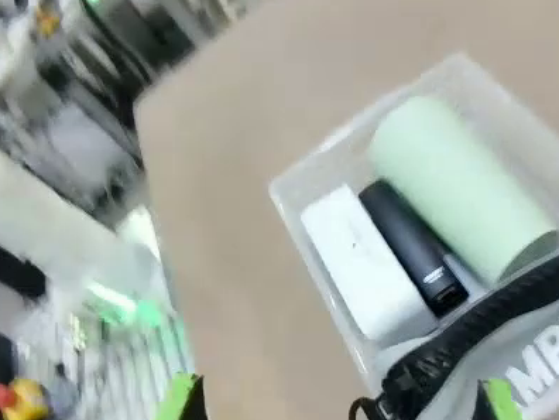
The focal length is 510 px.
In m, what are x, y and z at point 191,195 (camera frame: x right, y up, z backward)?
(-0.126, 0.021, -0.726)

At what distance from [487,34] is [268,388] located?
0.44 meters

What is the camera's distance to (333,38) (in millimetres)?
685

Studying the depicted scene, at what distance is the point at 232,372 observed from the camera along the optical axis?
520 millimetres

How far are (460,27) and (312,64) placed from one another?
218 millimetres

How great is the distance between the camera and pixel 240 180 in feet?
2.19

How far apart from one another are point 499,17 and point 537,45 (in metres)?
0.07

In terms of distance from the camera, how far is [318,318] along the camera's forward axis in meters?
0.48

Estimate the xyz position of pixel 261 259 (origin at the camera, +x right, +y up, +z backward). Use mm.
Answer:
(-20, -55, -571)

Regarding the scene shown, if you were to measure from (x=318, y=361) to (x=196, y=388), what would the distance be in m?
0.35

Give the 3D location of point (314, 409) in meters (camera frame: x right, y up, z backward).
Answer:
(0.030, -0.178, -0.437)

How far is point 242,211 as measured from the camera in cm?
63.5

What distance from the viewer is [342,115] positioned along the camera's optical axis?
0.60m

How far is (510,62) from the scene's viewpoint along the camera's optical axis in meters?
0.47

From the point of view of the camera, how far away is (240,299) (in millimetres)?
564

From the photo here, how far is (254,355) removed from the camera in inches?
20.13
